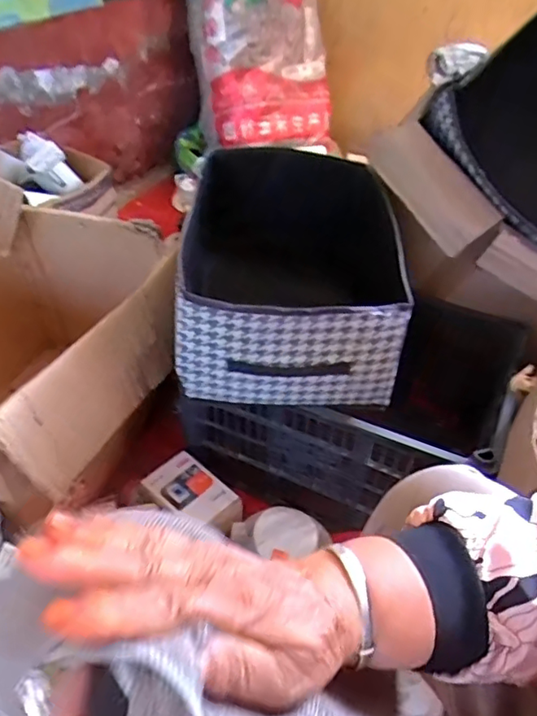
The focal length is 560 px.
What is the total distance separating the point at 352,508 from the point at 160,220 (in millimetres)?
1491

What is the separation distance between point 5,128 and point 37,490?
3.942 ft

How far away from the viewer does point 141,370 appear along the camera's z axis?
0.865 m

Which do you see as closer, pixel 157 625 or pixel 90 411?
pixel 157 625

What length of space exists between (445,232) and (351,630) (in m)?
0.754

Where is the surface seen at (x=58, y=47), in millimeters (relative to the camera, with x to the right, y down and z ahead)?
(-615, -911, 1652)

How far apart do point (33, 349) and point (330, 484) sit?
28.52 inches

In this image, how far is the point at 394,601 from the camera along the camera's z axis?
0.958ft

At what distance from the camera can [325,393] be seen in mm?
764

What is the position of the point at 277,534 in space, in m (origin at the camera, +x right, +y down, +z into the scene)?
(0.013, 0.273, 0.868)

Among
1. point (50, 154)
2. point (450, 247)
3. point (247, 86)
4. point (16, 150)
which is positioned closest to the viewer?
point (450, 247)

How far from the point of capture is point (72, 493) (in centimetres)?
86.9

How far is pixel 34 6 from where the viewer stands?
1.518 m

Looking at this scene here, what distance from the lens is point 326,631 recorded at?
0.254 metres

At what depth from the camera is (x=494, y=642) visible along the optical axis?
11.93 inches

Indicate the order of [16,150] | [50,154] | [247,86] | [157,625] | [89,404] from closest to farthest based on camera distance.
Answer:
[157,625], [89,404], [50,154], [16,150], [247,86]

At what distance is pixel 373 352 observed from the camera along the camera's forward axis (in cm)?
71.9

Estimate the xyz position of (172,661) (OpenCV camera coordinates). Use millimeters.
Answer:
(-33, 104, 193)

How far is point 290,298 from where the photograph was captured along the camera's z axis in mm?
1006

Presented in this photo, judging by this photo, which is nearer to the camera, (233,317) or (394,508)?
(394,508)

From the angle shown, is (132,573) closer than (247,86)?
Yes

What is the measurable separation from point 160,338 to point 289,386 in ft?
0.841

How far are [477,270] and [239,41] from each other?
57.51 inches
